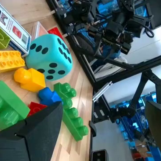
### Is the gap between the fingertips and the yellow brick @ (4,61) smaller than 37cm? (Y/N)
Y

